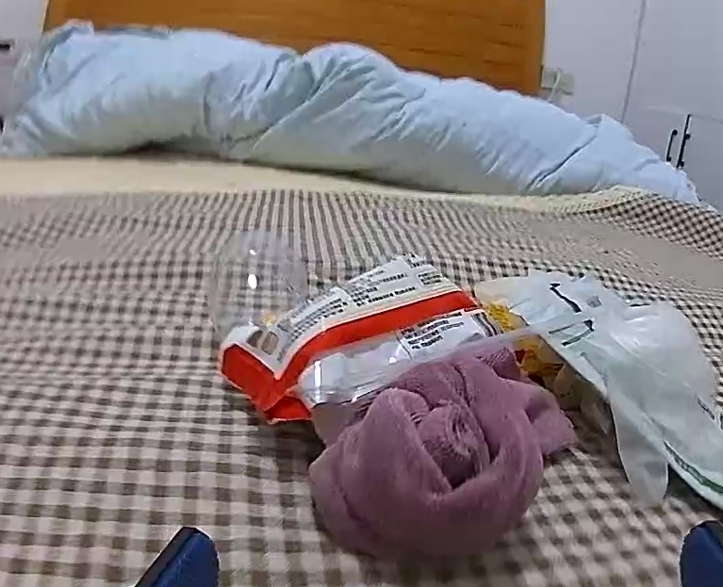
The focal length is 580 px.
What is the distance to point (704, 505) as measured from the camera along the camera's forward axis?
0.232 metres

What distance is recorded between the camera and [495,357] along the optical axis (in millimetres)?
268

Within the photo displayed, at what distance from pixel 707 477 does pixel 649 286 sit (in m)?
0.372

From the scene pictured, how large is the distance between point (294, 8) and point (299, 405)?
1869 millimetres

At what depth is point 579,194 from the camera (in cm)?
91.9

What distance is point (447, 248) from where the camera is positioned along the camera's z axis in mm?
619

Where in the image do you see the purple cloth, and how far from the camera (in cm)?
[436,462], 17.2 cm

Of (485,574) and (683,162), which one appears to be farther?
(683,162)

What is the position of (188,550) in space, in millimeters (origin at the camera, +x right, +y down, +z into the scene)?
(-36, 49, 103)

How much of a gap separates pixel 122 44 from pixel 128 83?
0.199 meters

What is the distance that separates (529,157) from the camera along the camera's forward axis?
3.038 ft

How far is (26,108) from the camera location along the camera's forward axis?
1.125 m

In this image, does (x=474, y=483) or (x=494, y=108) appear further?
(x=494, y=108)

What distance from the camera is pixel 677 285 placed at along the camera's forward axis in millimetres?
585

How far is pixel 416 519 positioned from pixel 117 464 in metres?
0.132

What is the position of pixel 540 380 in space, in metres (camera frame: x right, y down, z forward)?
(0.094, 0.045, 0.294)

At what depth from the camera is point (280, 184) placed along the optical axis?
35.09 inches

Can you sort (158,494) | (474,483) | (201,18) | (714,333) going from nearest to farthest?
(474,483), (158,494), (714,333), (201,18)
